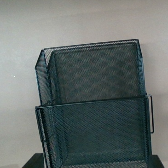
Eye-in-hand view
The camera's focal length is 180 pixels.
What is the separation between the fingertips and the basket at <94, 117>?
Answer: 0.381 m
